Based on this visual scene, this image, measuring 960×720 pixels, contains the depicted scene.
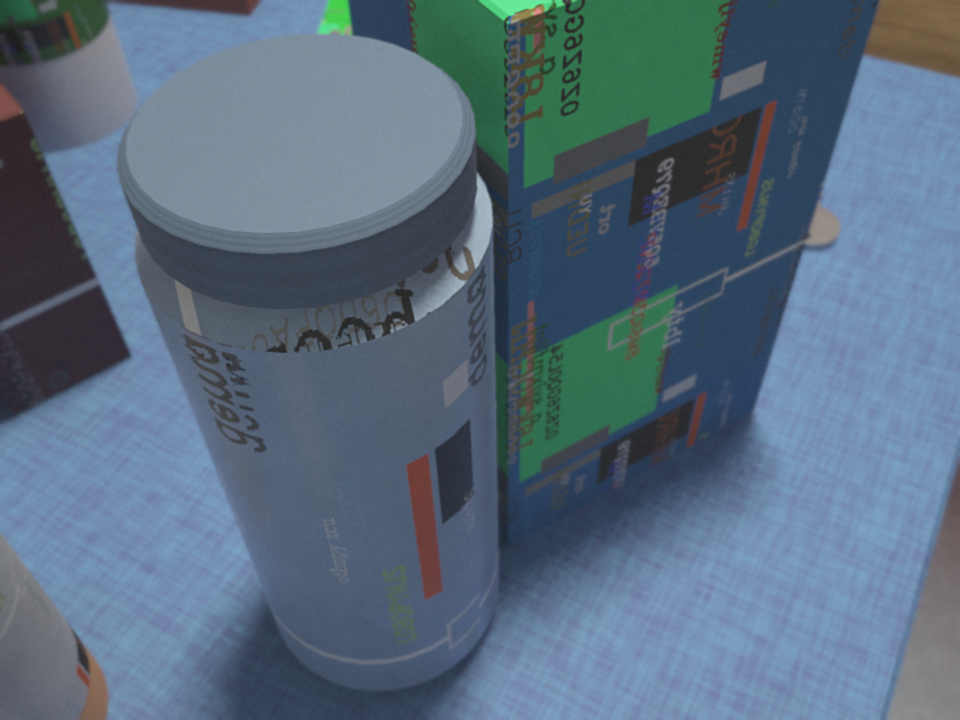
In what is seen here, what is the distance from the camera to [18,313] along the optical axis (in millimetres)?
287

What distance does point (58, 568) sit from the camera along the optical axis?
0.898 ft

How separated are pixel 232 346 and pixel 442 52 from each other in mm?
69

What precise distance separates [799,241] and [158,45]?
1.087ft

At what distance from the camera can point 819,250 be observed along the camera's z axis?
0.352m

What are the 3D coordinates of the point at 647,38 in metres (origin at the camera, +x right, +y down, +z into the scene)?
(0.030, -0.057, 0.172)

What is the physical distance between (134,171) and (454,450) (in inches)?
2.95

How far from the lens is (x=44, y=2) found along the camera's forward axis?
359 mm

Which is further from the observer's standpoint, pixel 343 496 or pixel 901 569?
pixel 901 569

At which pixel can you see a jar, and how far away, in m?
(333, 336), 0.147 m

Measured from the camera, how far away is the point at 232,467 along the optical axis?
180mm

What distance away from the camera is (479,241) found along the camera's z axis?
0.525 feet

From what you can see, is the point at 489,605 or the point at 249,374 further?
the point at 489,605

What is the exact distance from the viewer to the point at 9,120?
25.2 cm

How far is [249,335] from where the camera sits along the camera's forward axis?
0.147 m

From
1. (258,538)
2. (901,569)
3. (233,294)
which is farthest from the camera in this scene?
(901,569)

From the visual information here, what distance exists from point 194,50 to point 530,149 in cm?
32.8

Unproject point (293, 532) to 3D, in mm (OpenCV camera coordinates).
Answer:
(-36, 33, 188)
